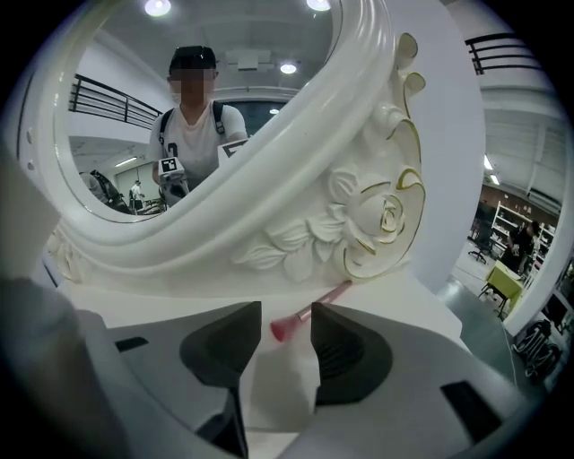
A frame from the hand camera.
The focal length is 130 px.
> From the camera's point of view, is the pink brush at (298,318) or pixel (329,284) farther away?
pixel (329,284)
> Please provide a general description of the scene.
The view shows a white surface in front of a mirror with an ornate white frame, and two dark gripper fingertips are in the foreground. A person in a dark cap and a light shirt is reflected in the mirror. A large indoor room with shelving and ceiling lights is visible in the background.
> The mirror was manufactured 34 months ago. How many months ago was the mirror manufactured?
The mirror was manufactured 34 months ago.
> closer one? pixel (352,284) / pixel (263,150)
pixel (263,150)
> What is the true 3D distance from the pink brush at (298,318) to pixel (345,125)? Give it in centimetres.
16.7cm
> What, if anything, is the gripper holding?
Nothing appears to be held.
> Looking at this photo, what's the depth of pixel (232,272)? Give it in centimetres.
11.9cm
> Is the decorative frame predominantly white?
Yes, the decorative frame is predominantly white.
